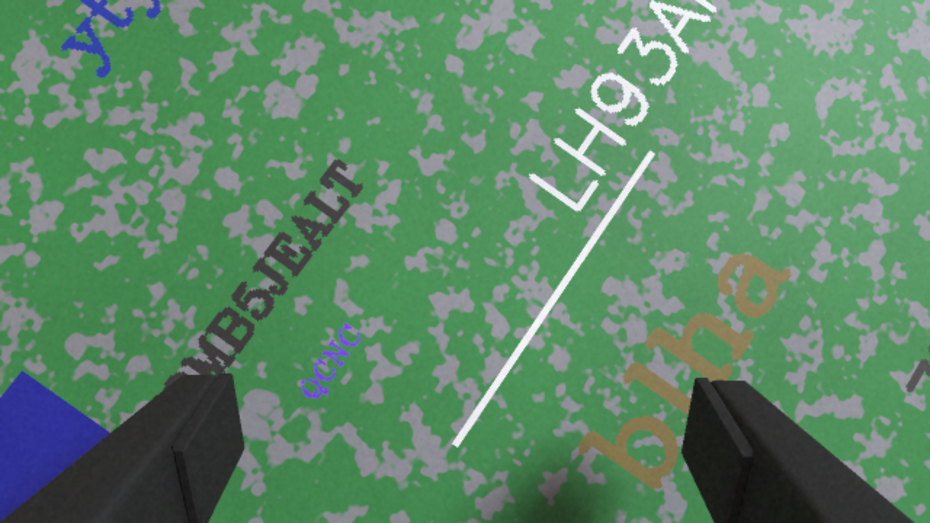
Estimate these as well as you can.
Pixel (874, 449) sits 8.1 cm from the gripper's fingertips.
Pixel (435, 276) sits 2.7 cm from the gripper's fingertips.
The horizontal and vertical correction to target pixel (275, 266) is 3.4 cm to the left and 1.5 cm up.
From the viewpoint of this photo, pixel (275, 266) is 11.1 cm away.
